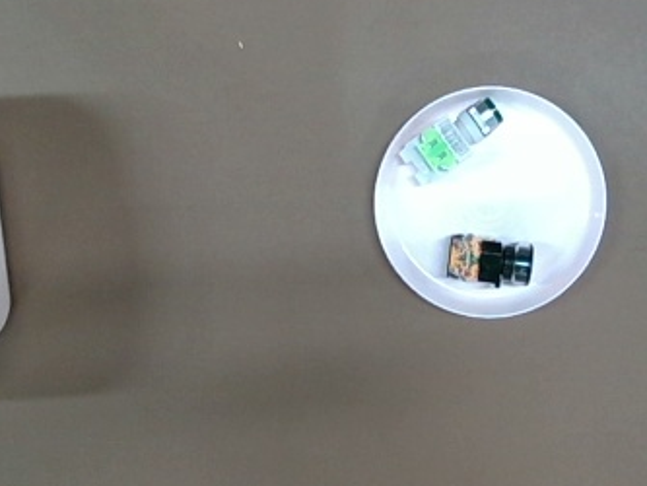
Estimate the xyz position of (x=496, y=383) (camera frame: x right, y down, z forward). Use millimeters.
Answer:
(146, 119, 620)

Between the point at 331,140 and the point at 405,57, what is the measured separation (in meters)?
0.090

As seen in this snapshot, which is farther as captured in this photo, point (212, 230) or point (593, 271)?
point (212, 230)

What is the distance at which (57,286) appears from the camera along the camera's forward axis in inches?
26.41

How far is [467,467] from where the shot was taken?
63.1cm

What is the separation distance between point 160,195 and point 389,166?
0.641 ft

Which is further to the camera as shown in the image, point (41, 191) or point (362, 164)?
point (41, 191)

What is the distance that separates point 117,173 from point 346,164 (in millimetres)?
193

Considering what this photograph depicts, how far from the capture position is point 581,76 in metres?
0.584

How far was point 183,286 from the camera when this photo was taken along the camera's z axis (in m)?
0.653

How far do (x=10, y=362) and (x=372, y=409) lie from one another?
12.54 inches

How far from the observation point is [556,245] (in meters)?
0.597

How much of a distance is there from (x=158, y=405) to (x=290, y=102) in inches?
11.20

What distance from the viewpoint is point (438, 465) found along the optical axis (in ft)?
2.083

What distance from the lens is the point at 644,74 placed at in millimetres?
575

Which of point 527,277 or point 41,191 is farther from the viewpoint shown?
point 41,191

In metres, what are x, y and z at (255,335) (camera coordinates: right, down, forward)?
(-0.056, 0.079, 0.648)

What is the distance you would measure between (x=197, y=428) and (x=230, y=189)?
0.688 ft

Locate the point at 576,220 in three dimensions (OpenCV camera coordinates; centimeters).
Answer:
(20.5, -1.8, 59.2)

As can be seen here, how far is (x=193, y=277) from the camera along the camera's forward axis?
0.651 m

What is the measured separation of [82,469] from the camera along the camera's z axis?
68.5 centimetres
